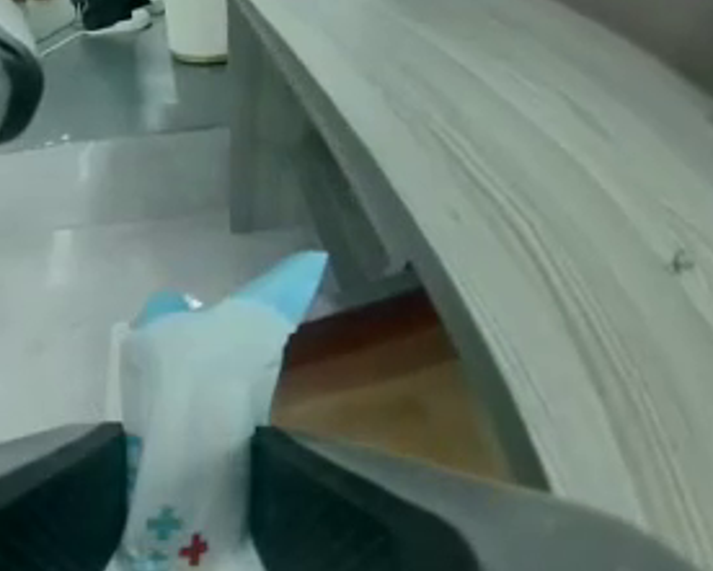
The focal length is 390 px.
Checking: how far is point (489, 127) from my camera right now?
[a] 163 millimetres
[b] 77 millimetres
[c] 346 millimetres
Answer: a
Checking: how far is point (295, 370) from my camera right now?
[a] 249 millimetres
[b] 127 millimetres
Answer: a
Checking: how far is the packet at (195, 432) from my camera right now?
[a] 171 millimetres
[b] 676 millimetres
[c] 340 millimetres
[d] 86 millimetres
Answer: d
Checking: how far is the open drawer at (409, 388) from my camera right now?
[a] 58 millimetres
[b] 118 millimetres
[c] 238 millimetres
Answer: c
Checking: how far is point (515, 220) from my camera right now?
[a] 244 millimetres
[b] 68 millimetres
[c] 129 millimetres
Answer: c
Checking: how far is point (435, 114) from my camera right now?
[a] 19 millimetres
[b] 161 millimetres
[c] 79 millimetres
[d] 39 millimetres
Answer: b
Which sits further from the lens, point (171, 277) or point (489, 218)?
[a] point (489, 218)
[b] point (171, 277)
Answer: b
